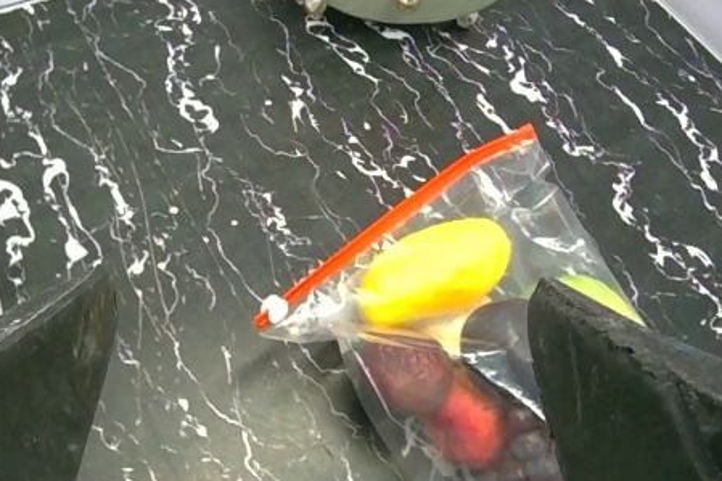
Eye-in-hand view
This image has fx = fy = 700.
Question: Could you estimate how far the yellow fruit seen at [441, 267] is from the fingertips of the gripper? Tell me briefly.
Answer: 33.5 cm away.

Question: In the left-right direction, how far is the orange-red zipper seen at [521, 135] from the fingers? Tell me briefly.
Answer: For the orange-red zipper seen at [521, 135]: 14.9 cm right.

